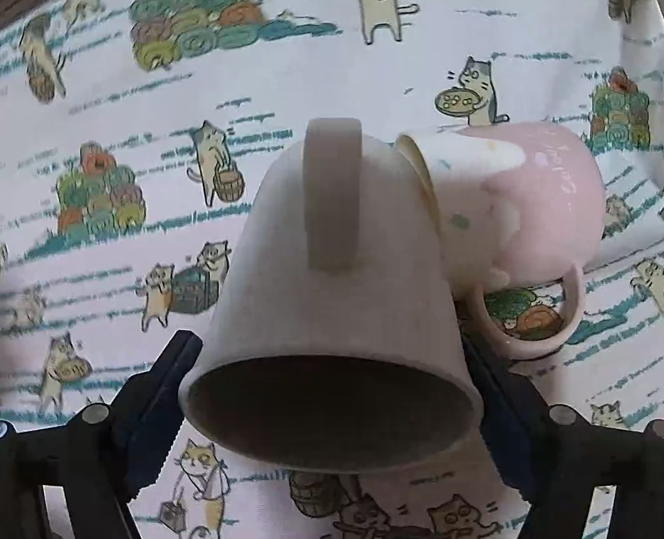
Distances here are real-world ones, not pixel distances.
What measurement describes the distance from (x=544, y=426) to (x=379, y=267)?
0.176 feet

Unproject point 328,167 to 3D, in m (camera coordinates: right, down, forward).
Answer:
(-0.001, -0.024, 0.090)

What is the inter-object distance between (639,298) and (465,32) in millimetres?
169

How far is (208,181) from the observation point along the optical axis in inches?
8.71

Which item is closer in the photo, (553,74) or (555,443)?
(555,443)

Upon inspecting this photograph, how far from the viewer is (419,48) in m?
0.18

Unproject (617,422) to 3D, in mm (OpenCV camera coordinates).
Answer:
(119, 68, 121)

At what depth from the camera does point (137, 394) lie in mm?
79

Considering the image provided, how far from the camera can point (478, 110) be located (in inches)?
7.64

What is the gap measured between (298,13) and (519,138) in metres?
0.12

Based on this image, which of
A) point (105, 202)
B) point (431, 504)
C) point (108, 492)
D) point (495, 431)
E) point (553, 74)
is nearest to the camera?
point (108, 492)

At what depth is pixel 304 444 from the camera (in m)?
0.12

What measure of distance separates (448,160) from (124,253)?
0.19 metres

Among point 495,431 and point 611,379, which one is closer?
point 495,431

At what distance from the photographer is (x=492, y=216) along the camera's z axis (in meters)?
0.14

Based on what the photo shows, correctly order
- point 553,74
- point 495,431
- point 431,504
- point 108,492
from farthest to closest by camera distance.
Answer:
point 553,74
point 431,504
point 495,431
point 108,492

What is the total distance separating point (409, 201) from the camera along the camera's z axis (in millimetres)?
121

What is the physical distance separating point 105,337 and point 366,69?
7.86 inches

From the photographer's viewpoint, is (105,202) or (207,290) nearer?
(207,290)

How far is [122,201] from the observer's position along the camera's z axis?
220 millimetres

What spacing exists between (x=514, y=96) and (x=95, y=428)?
0.24m

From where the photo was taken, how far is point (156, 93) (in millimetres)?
184

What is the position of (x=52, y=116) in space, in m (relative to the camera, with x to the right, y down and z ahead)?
(-0.175, -0.090, 0.179)
